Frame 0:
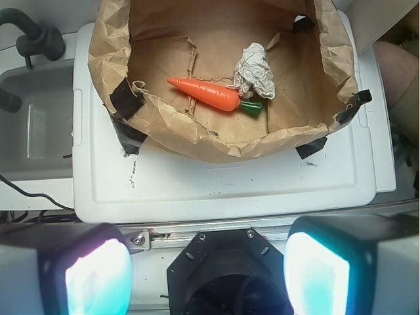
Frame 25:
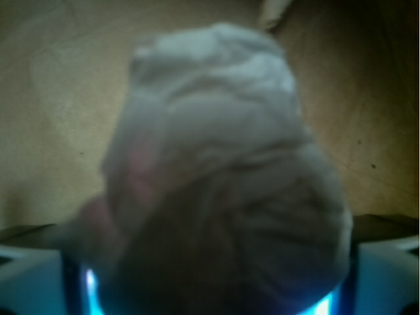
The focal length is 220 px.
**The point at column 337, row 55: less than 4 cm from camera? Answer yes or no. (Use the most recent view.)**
No

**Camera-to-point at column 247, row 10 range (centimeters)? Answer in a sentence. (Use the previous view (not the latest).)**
The image puts the point at column 247, row 10 at a depth of 28.4 cm.

